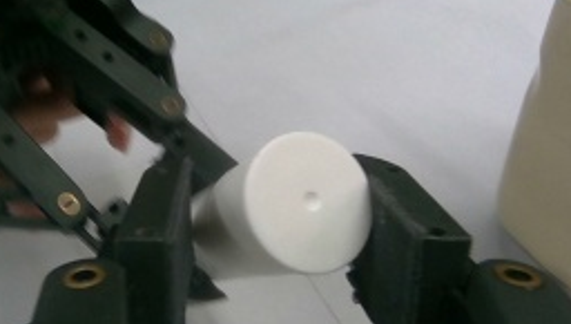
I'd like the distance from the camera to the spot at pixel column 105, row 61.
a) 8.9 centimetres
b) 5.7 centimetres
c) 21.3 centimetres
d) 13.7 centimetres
d) 13.7 centimetres
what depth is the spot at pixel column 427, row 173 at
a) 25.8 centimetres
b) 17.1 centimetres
a) 25.8 centimetres
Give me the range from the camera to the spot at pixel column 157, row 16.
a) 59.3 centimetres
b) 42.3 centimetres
b) 42.3 centimetres
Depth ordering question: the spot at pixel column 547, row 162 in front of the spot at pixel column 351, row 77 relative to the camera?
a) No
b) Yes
b) Yes
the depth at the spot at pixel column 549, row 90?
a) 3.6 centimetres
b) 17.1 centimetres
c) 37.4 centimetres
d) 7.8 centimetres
b) 17.1 centimetres
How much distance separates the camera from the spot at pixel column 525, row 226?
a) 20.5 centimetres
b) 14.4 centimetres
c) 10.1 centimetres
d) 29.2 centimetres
a) 20.5 centimetres
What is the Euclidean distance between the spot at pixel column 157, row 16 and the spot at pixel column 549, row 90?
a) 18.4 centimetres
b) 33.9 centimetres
b) 33.9 centimetres
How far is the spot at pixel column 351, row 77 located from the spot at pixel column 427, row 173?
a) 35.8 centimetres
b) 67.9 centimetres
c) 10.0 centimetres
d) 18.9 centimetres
c) 10.0 centimetres
